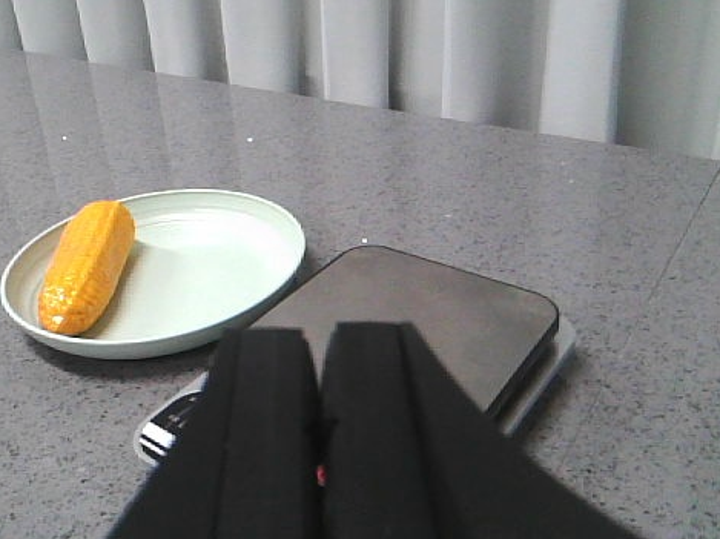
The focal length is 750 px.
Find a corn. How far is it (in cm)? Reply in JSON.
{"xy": [85, 267], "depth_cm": 48.3}
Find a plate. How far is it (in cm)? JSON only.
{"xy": [215, 257], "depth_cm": 53.7}
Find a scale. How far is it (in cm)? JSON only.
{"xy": [498, 333], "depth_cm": 38.8}
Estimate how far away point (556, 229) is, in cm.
55.6
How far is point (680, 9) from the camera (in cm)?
66.7
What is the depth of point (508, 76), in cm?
77.1
